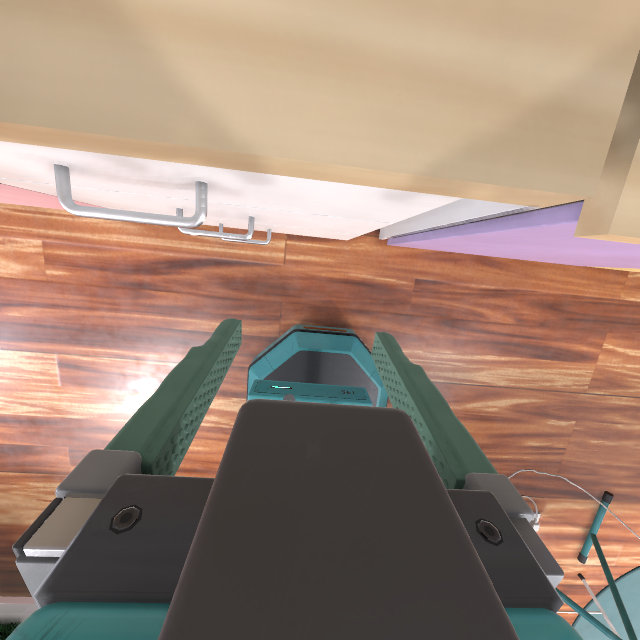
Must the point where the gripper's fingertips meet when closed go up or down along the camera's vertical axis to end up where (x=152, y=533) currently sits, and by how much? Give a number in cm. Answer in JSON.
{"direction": "down", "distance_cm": 2.5}

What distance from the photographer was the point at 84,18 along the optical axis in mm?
101

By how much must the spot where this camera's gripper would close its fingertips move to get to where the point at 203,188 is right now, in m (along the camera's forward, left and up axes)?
(0.076, 0.097, 0.129)

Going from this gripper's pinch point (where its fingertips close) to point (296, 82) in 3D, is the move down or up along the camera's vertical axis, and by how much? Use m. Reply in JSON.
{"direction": "up", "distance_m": 0.106}

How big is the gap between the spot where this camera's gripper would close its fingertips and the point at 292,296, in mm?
773

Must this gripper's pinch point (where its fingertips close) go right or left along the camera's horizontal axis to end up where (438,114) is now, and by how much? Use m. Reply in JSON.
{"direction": "right", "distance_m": 0.056}

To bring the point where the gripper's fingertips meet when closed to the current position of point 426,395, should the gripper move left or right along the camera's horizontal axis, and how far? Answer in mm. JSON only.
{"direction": "right", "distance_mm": 50}

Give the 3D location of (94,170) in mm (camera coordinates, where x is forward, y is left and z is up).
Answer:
(242, 201, 133)

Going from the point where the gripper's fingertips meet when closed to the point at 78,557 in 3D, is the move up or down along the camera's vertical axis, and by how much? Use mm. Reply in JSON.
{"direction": "down", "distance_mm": 26}

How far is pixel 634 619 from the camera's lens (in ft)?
4.56

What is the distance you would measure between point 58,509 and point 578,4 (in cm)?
22.9

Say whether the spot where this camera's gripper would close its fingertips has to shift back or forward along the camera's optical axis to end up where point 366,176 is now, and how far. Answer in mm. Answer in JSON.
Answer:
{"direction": "back", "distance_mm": 41}

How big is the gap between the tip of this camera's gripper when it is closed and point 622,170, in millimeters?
264

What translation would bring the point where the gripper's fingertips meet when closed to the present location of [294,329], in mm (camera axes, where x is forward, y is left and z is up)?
(673, 72, -18)

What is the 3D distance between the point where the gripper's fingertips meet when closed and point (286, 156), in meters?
0.10

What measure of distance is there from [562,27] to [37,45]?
0.20m

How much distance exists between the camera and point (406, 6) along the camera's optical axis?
10.4 cm

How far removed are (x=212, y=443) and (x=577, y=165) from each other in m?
1.20

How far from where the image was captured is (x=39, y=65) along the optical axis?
0.10 metres

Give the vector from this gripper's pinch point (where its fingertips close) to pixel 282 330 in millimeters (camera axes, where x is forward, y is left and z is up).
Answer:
(789, 125, -26)
